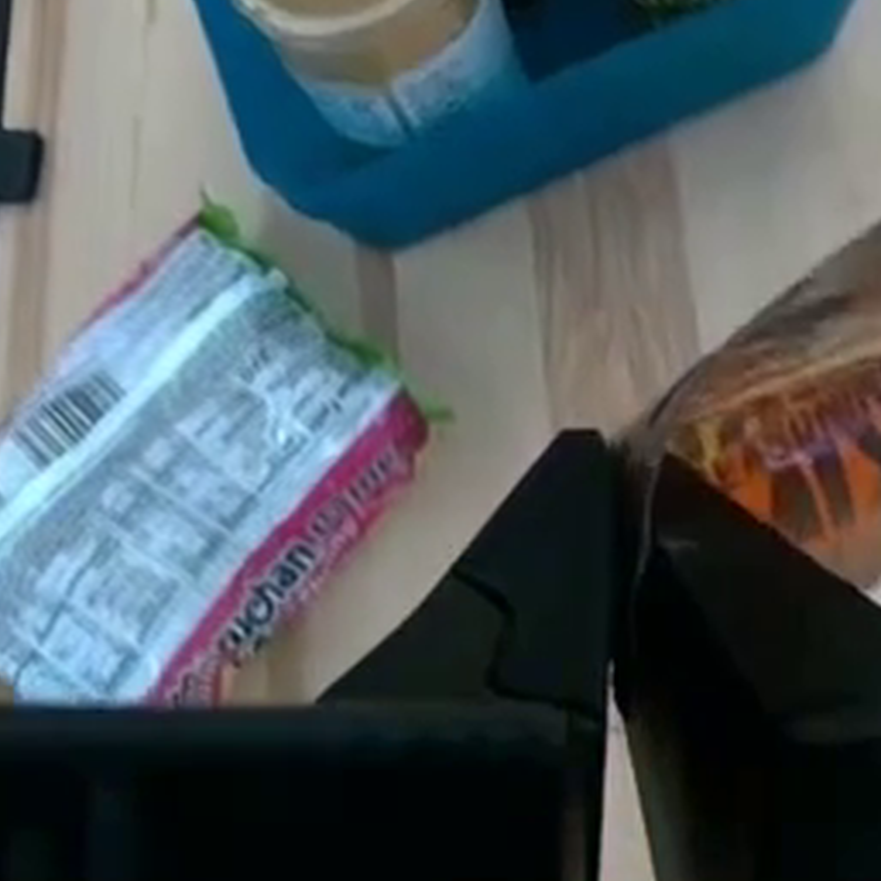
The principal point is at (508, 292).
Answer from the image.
Assuming the axes x right, y down, z forward, what is the location of the food packet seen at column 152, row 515 in mm relative to the camera?
(-92, 58, 287)
